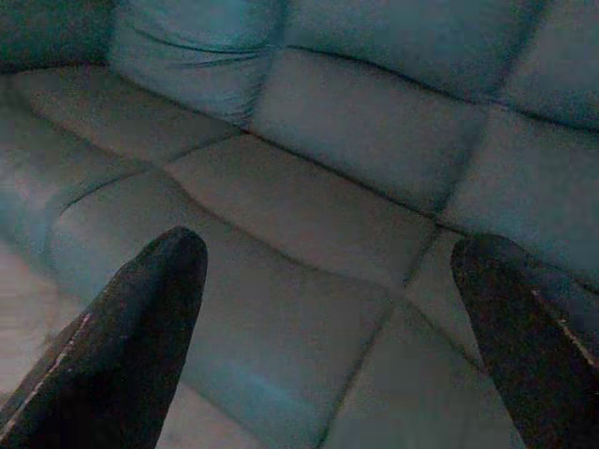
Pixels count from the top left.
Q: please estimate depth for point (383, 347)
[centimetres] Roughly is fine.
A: About 58 centimetres from the camera.
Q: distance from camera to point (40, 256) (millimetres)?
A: I'd say 691 millimetres.
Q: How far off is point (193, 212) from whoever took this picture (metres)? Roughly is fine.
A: The depth is 0.72 metres.
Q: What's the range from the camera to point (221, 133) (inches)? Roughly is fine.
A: I'd say 37 inches.
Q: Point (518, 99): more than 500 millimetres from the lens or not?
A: Yes
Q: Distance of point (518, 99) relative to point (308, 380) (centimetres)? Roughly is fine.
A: ~68 centimetres
